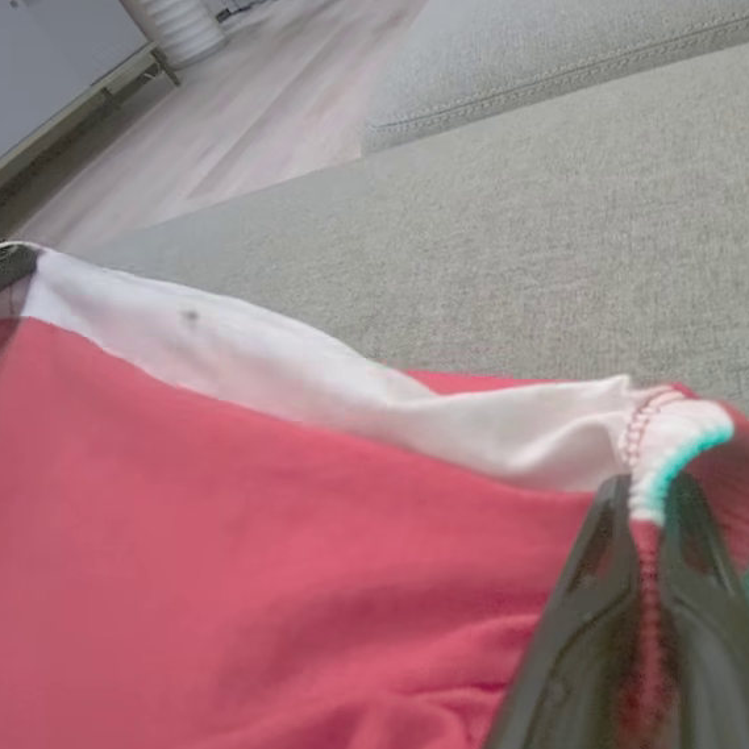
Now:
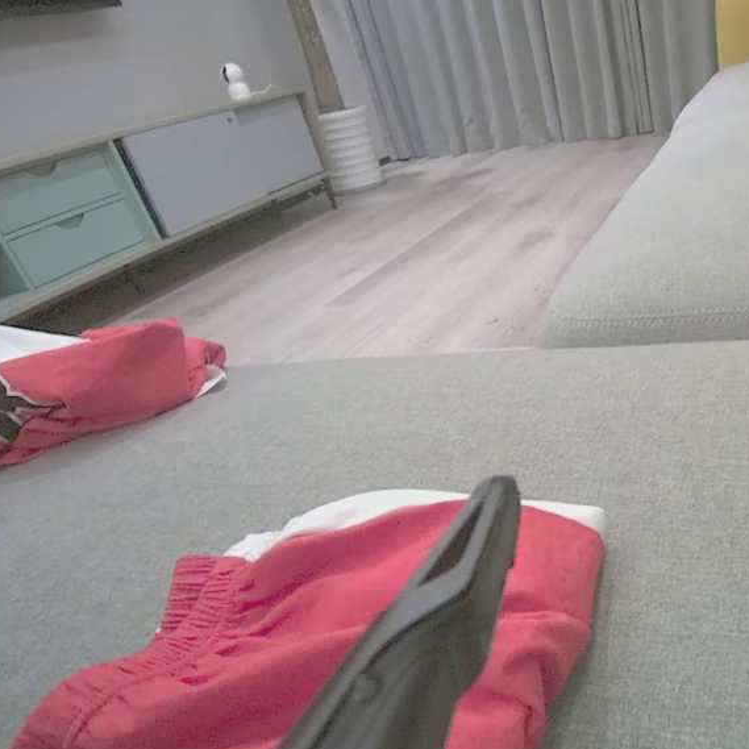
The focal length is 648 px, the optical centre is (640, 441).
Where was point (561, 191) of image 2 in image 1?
[426, 1]
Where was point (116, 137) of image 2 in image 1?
out of view
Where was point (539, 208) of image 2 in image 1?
[403, 27]
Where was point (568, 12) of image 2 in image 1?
out of view
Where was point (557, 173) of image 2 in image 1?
out of view
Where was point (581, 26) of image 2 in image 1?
out of view
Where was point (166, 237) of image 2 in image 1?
out of view
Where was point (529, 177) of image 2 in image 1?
out of view
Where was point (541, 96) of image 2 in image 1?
out of view
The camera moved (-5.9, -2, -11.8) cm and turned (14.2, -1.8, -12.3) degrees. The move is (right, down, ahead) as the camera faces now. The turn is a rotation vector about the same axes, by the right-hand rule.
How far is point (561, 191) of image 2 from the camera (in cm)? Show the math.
Match in image 1: (426, 1)
Lens distortion: too large to triangulate
Estimated depth ~ 262.7 cm
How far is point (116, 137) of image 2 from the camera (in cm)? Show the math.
Match in image 1: out of view, so can't triangulate
Estimated depth ~ 192.2 cm
